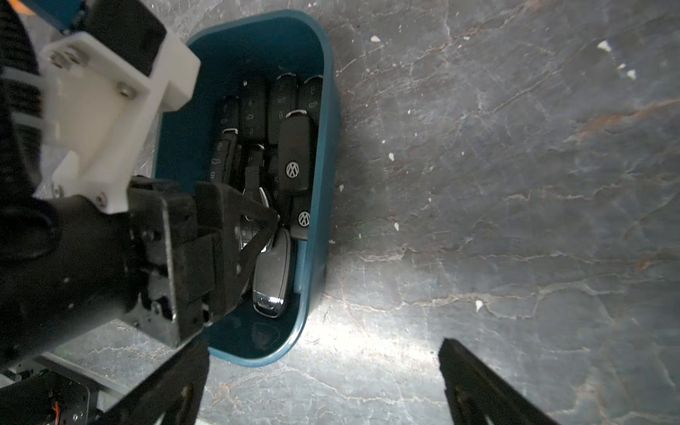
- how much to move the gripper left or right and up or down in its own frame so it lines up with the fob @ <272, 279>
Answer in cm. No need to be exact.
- 5 centimeters to the left, then 6 centimeters down.
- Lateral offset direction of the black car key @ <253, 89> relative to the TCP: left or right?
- Left.
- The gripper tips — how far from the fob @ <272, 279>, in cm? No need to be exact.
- Roughly 14 centimeters.
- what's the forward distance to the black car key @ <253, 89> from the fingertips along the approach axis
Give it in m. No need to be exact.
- Roughly 0.20 meters.
